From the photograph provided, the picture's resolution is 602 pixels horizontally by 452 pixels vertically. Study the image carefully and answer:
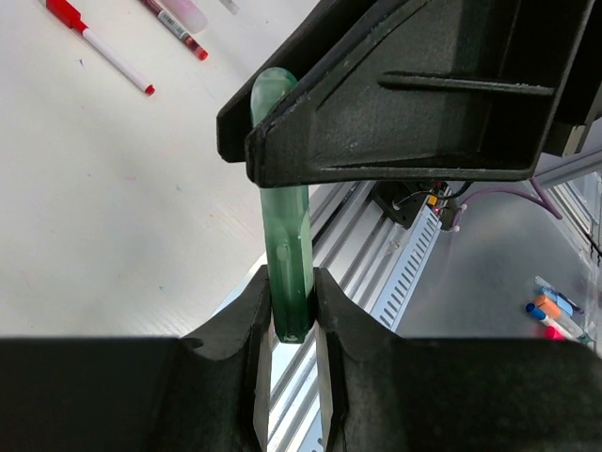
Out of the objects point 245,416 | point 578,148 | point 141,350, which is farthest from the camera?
point 578,148

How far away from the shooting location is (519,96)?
0.098 metres

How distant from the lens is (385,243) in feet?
1.463

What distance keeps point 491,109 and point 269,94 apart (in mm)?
63

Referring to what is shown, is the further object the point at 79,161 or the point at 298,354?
the point at 298,354

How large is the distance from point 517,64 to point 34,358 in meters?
0.119

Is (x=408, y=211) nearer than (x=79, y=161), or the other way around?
(x=79, y=161)

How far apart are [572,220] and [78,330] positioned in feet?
2.975

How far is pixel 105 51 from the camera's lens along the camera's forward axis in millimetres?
322

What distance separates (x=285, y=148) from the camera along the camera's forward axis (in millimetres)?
80

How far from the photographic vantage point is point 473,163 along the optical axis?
102mm

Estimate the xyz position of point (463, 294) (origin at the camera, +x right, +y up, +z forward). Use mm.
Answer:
(219, -88, 498)

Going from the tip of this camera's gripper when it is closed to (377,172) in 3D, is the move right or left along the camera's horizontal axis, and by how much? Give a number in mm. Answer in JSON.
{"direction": "right", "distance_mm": 21}

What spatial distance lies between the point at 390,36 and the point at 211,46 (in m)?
0.370

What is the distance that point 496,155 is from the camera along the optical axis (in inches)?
4.20

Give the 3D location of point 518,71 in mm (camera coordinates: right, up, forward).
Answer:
(59, 43, 98)

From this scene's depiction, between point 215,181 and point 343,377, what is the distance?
30.9cm

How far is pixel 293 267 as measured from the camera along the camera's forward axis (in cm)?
11.2

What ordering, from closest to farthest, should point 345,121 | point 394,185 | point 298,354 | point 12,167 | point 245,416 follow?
point 245,416
point 345,121
point 12,167
point 298,354
point 394,185

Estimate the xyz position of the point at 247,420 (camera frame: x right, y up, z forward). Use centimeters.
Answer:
(-1.0, -3.4, 6.5)

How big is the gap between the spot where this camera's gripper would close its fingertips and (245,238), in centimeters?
20.6

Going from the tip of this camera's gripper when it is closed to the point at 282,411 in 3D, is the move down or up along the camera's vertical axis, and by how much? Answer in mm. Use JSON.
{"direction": "down", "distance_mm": 137}

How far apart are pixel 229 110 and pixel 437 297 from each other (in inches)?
17.10

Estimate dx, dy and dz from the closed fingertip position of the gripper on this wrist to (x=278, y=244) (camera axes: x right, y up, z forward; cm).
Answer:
(-0.5, 1.5, -3.9)

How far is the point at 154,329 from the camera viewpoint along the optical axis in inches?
11.06

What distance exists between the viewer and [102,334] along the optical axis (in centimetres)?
26.1
